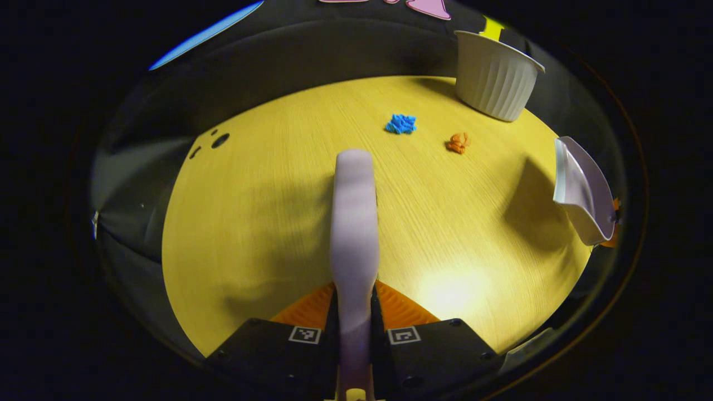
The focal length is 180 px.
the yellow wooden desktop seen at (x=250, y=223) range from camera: 190 mm
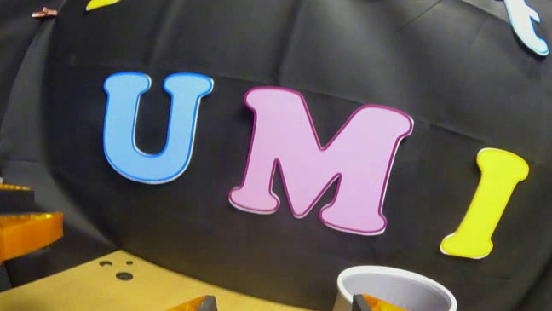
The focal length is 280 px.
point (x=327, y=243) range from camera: 600 mm
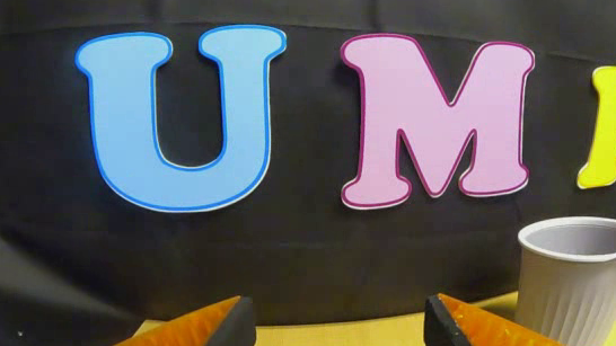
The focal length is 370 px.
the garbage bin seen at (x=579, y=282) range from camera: 358 mm
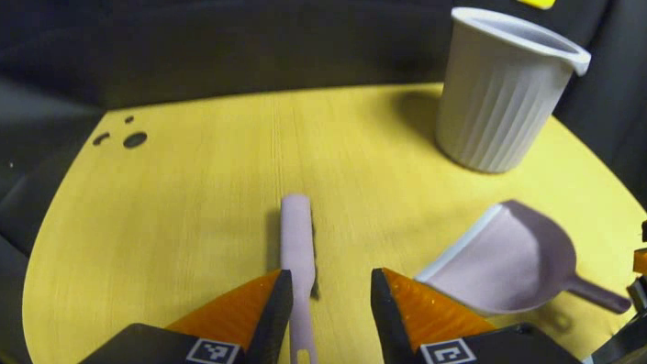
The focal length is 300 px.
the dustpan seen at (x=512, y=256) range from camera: 319 mm
